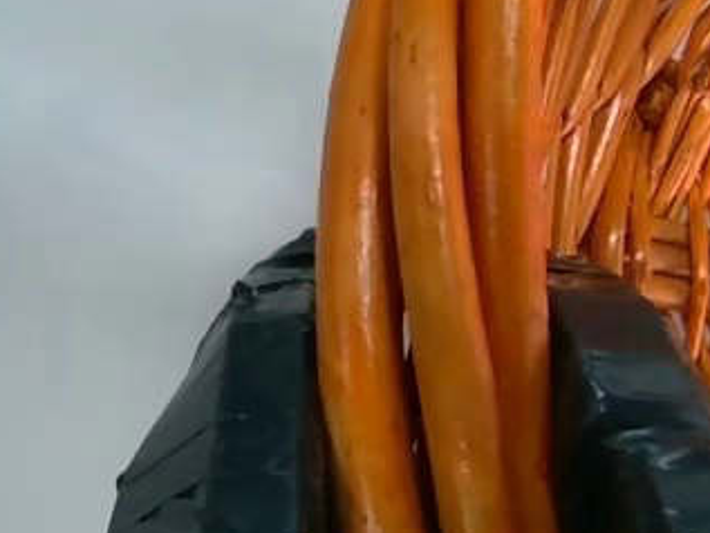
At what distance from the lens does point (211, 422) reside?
0.06m

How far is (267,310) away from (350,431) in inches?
0.45

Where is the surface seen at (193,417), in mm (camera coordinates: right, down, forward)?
(-12, 11, 64)

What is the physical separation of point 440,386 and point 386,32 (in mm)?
29

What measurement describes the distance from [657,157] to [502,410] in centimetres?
10.0

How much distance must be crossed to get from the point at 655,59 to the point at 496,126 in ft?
0.29

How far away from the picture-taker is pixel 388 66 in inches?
2.72

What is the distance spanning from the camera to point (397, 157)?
0.07m

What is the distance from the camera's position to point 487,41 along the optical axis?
69mm

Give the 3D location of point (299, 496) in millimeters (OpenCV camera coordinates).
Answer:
(-4, 15, 59)

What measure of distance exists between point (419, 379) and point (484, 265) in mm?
11

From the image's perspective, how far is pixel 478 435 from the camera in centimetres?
6.6

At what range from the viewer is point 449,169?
0.07 meters

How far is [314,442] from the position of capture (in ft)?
0.21

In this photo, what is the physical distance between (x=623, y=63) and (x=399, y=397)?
0.09m

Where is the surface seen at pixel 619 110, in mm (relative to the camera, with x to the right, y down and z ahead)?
(43, -26, 145)

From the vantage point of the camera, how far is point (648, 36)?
14.5 centimetres

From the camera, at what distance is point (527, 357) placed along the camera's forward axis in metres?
0.07
